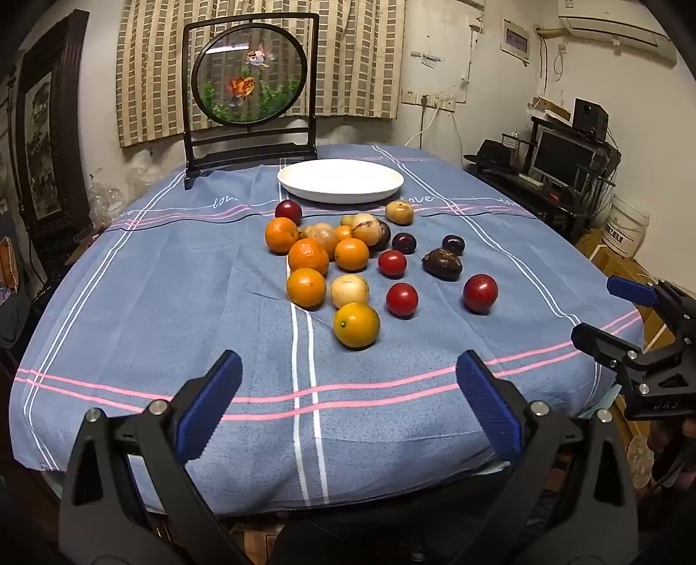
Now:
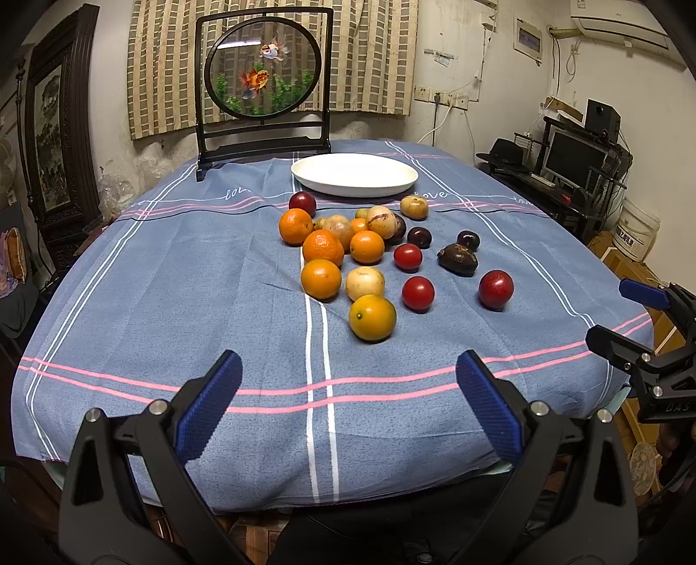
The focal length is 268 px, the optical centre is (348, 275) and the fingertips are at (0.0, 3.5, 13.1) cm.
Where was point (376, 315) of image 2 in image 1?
[360, 323]
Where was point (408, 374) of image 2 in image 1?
[392, 380]
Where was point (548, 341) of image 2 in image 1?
[534, 343]
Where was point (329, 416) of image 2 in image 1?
[315, 422]
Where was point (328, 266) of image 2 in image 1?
[312, 274]
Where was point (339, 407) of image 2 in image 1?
[325, 413]
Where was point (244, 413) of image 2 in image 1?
[235, 421]
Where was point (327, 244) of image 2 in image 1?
[312, 253]
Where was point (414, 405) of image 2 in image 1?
[399, 409]
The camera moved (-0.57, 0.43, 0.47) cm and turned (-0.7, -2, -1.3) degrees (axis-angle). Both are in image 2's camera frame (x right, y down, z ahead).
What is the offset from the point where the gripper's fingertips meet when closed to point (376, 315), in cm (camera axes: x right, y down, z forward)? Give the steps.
Match in image 1: (360, 323)
Lens distortion: small
With the camera's turn undone = (360, 323) rotated by (0.7, 2, 1.3) degrees = (368, 320)
Parallax in x = 368 - 376 = -8 px, too small to triangulate
Depth by eye ≈ 19.9 cm
Right of the camera = (x - centre x) * depth / focal length = (376 - 348) * 19.9 / 268 = 2.1 cm
Down from the camera = (y - centre y) * depth / focal length = (315 - 275) * 19.9 / 268 = 3.0 cm
Offset = (right, down, depth) - fingertips = (2.1, 3.0, 19.9) - (0.0, 3.5, 13.1) = (2.1, -0.5, 6.8) cm
Between the fingers? no
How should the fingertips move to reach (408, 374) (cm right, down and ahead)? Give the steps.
Match in image 1: (392, 380)
Lens distortion: small
With the camera's turn undone = (392, 380) rotated by (0.7, 2, 1.3) degrees = (399, 378)
Parallax in x = 399 - 408 = -9 px, too small to triangulate
Depth by eye ≈ 17.6 cm
Right of the camera ≈ 4.3 cm
Down from the camera ≈ 7.0 cm
Offset = (right, down, depth) - fingertips = (4.3, 7.0, 17.6) - (0.0, 3.5, 13.1) = (4.3, 3.5, 4.5) cm
Between the fingers? no
